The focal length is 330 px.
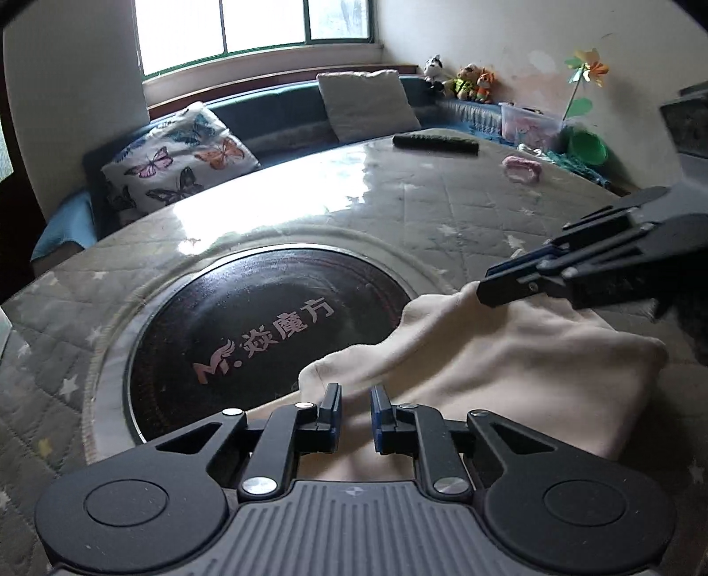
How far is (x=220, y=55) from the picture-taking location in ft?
5.736

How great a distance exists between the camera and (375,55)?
230.0cm

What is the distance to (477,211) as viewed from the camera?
0.351 m

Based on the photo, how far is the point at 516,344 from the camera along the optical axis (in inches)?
6.74

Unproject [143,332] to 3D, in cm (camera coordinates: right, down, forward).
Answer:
(-18.0, 1.8, 23.7)

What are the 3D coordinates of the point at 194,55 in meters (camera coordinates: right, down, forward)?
(-1.185, -1.878, 1.641)

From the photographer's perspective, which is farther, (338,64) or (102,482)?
(338,64)

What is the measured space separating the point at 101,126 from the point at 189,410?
5.975ft

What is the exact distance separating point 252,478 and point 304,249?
0.866ft

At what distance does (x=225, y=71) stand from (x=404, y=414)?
101.08 inches

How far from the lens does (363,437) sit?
0.480 ft

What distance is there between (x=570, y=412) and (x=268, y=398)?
173 millimetres

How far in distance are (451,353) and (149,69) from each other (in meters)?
2.667

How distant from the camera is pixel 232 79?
5.951 feet

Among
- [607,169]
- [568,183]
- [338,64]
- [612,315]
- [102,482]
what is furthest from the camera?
[338,64]

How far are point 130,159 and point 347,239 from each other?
1357mm

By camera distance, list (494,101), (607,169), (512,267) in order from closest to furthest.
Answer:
(512,267)
(607,169)
(494,101)

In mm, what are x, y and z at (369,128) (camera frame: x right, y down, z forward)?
(82, -1079, 1732)

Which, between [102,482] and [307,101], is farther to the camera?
[307,101]

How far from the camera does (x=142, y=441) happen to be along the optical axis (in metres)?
0.167

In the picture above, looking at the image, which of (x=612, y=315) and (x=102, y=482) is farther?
(x=612, y=315)

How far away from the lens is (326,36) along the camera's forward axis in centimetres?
207.7

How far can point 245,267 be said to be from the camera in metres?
0.292
